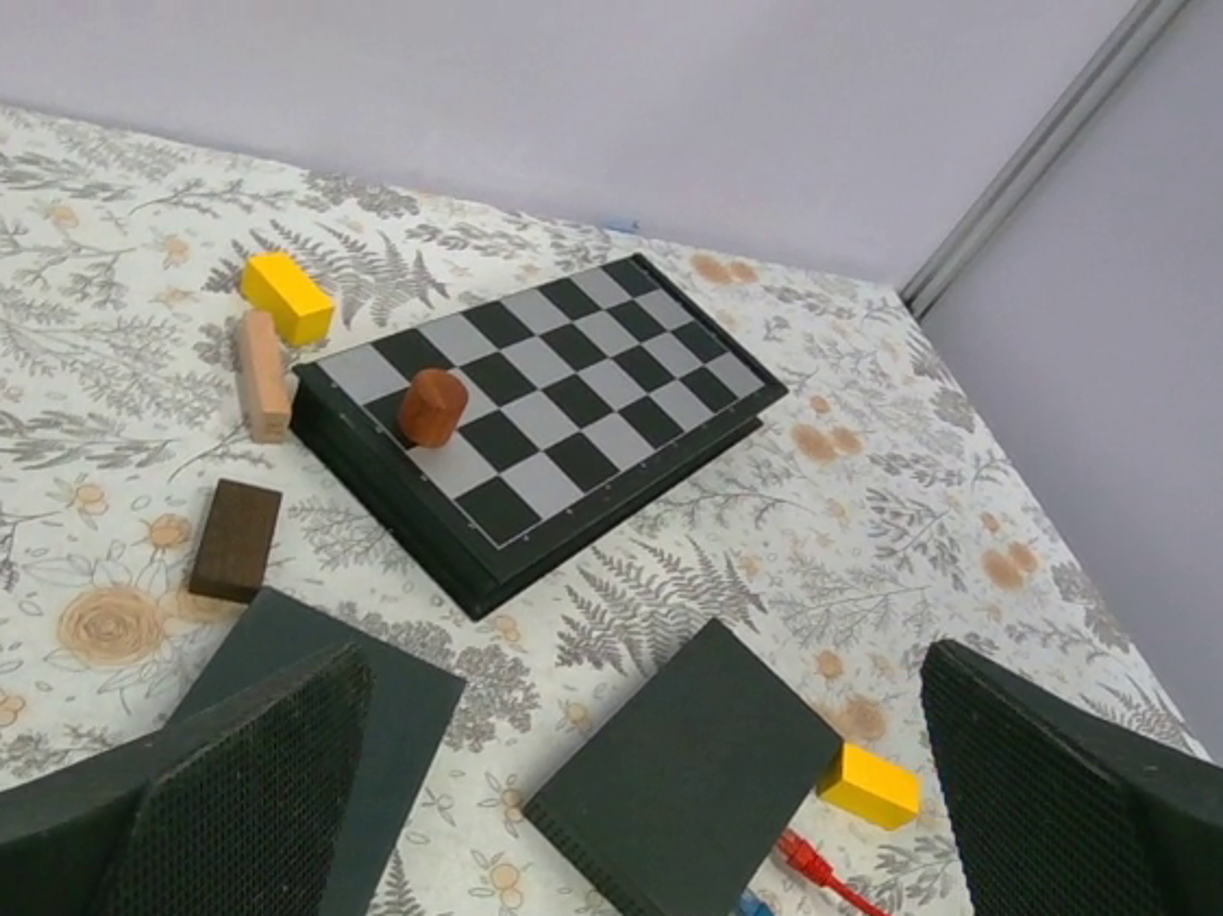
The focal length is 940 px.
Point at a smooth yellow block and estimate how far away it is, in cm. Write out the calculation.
Location: (277, 288)
Endpoints: (248, 260), (324, 335)
Apparent size = √((324 − 248)² + (335 − 260)²) = 107 px
Physical size ≈ 5.8 cm
Distance = focal length × physical size / apparent size = 940 × 5.8 / 107 = 51.0 cm
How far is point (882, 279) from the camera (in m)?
0.98
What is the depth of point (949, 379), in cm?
90.7
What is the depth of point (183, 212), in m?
0.56
